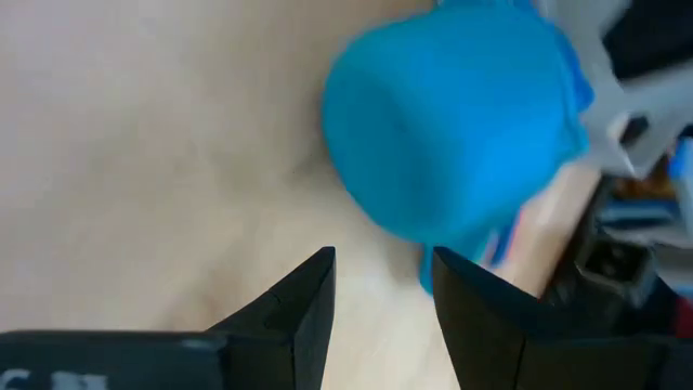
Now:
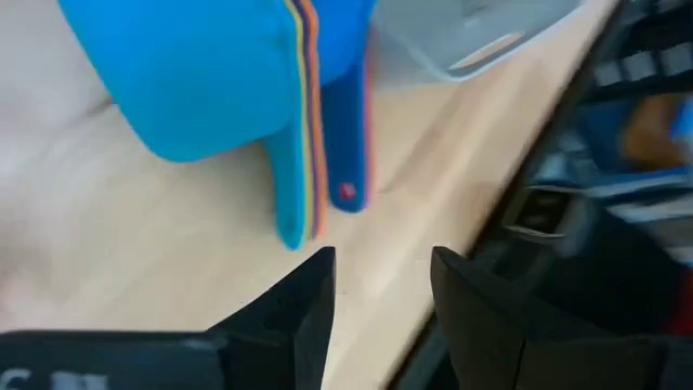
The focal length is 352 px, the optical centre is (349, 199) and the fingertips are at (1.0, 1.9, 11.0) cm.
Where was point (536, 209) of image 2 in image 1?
[609, 260]
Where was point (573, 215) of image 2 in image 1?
[644, 271]
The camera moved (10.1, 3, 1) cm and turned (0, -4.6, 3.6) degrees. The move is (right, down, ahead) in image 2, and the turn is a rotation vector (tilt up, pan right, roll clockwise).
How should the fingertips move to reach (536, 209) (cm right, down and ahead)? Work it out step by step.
Match in image 1: (609, 260)
Lens distortion: small
With the camera's turn undone = (609, 260) rotated by (0, 4.6, -3.6) degrees = (659, 246)
Shift in x = 659 - 536 = 123 px
Pixels from centre = 659 - 349 = 310 px
Depth = (focal length * move right - pixels from centre * move ahead) / shift = (352 * 10.1 - 310 * 1) / 123 = (3555.2 - 310) / 123 = 3245.2 / 123 = 26.4 cm
Right of the camera = (x - centre x) * depth / focal length = (536 - 349) * 26.4 / 352 = 14.0 cm
Down from the camera = (y - centre y) * depth / focal length = (209 - 199) * 26.4 / 352 = 0.8 cm
From the fingertips = (right, down, depth) - fingertips = (14.0, 0.8, 26.4) - (1.0, 1.9, 11.0) = (13.0, -1.1, 15.4) cm
If I closed now, would that point be between the fingertips? no
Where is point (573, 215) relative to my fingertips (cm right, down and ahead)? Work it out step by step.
Match in image 1: (644, 271)
Lens distortion: small
With the camera's turn undone = (644, 271) rotated by (0, 4.6, -3.6) degrees = (700, 255)
Shift in x = 700 - 573 = 127 px
Pixels from centre = 700 - 349 = 351 px
Depth = (focal length * move right - pixels from centre * move ahead) / shift = (352 * 10.1 - 351 * 1) / 127 = (3555.2 - 351) / 127 = 3204.2 / 127 = 25.2 cm
Right of the camera ~ 16.2 cm
Down from the camera ~ 1.2 cm
From the fingertips = (right, down, depth) - fingertips = (16.2, 1.2, 25.2) - (1.0, 1.9, 11.0) = (15.2, -0.7, 14.2) cm
If I closed now, would that point be between the fingertips? no
